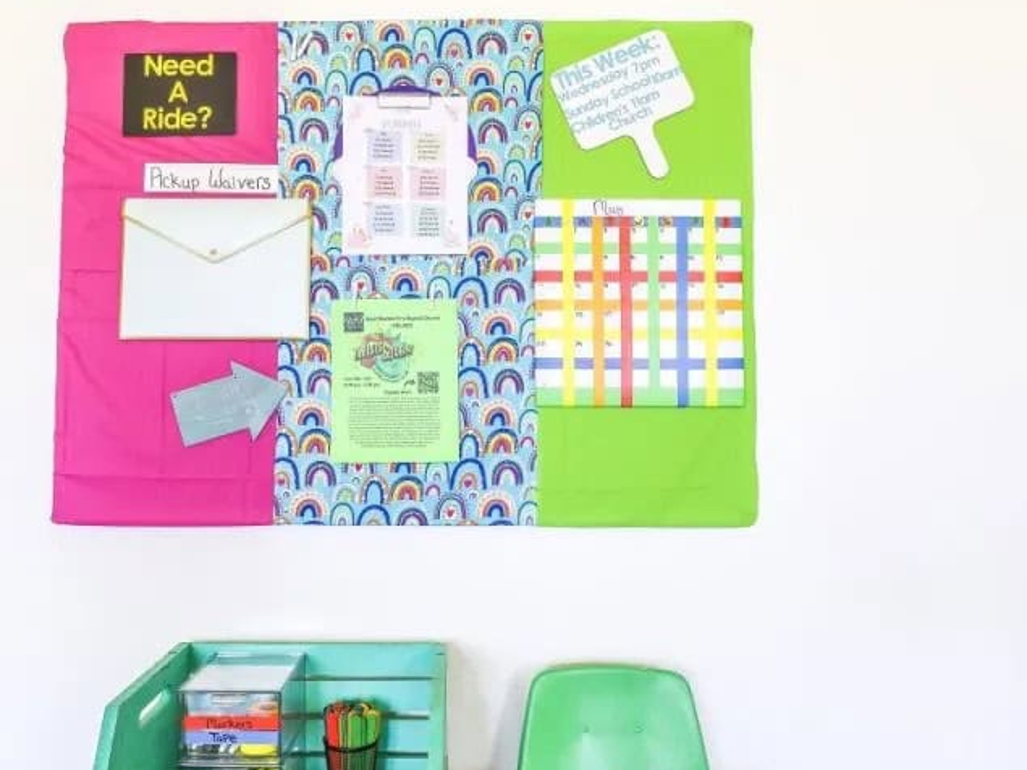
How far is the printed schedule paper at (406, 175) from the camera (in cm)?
161.2
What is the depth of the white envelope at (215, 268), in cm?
161.0
